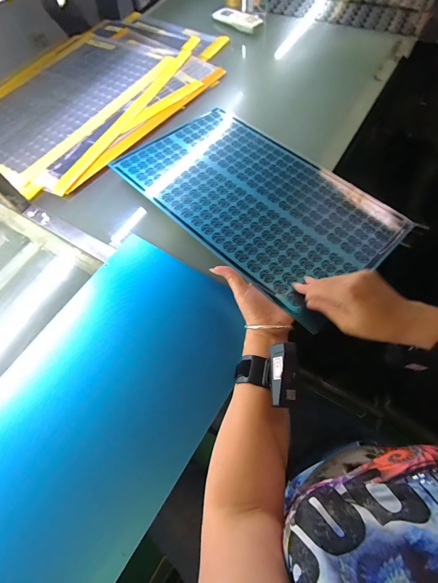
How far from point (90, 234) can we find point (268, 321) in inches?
15.12

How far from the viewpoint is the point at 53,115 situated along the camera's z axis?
0.68m

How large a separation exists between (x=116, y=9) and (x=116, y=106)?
1.28 metres

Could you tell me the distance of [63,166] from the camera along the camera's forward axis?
598mm

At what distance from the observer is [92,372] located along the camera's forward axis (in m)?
0.43

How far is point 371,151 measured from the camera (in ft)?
4.38

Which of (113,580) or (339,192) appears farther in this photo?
(339,192)

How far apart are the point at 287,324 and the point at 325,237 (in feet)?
0.63

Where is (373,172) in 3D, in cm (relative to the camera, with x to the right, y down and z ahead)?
(75.0, -57.8, 135.6)

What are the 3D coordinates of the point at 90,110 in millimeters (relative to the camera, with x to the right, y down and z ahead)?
(-310, -438, 675)

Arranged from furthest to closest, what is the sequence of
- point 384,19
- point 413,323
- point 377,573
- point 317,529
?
point 384,19
point 413,323
point 317,529
point 377,573

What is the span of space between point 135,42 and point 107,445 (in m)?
0.99

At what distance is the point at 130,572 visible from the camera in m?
0.78

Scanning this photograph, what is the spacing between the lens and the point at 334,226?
0.50 metres

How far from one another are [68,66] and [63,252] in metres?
0.58

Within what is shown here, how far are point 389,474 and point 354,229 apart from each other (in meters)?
0.39

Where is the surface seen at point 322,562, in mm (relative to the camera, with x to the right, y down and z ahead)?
(68, 178, 184)

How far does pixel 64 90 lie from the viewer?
2.331 ft

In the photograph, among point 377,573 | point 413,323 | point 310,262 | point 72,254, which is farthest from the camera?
point 72,254

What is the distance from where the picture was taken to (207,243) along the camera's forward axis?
1.531 feet

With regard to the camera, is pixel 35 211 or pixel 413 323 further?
pixel 35 211

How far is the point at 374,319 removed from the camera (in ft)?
1.07

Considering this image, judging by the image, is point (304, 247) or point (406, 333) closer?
point (406, 333)
